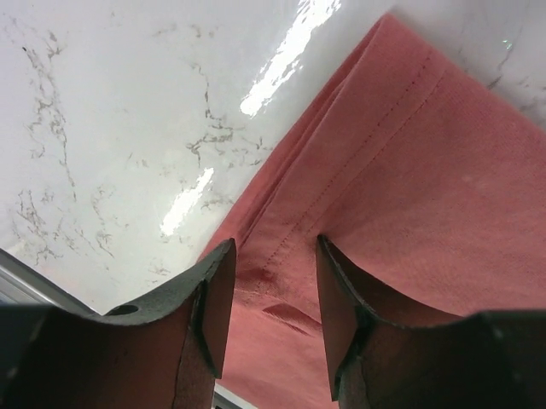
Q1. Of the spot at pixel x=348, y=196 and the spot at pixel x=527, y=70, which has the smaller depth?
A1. the spot at pixel x=527, y=70

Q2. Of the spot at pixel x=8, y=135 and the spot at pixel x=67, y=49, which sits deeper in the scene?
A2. the spot at pixel x=8, y=135

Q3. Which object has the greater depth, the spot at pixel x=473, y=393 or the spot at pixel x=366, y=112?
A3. the spot at pixel x=366, y=112

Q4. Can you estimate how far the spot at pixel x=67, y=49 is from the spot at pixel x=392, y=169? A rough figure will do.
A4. 5 inches

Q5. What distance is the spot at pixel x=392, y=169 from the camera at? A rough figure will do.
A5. 5 inches

